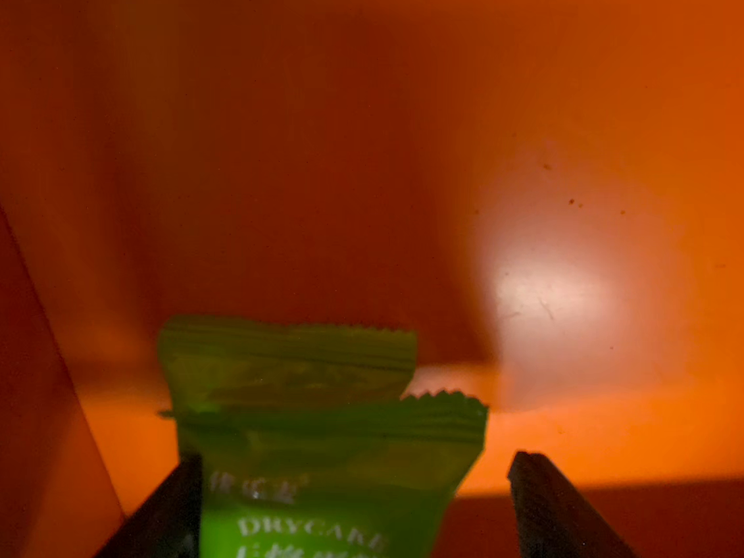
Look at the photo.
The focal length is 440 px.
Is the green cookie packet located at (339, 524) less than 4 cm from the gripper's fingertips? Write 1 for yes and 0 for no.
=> 1
